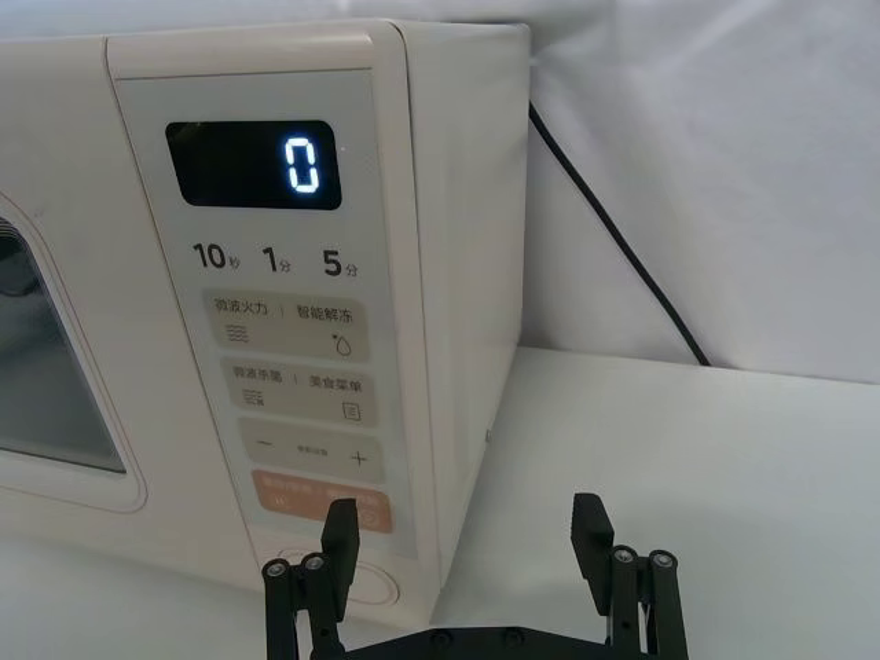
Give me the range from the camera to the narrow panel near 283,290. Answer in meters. 0.17 meters.
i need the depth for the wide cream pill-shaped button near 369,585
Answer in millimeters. 236 millimeters.
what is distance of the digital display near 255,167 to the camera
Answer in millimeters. 154 millimeters.
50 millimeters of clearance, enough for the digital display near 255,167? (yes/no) Yes.
